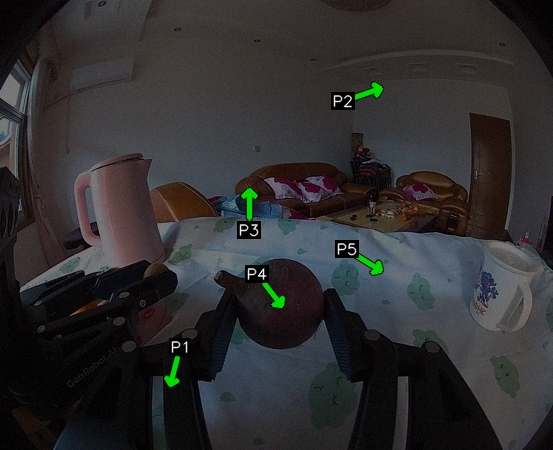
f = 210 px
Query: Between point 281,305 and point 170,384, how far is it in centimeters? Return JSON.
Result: {"result_cm": 5.9}
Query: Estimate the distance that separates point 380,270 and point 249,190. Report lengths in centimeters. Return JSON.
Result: {"result_cm": 238.5}
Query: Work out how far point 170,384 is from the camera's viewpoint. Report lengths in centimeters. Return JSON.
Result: {"result_cm": 4.7}
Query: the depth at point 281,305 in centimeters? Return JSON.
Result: {"result_cm": 9.3}
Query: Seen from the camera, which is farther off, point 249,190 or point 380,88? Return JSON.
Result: {"result": "point 380,88"}
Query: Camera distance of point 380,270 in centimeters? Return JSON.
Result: {"result_cm": 30.0}
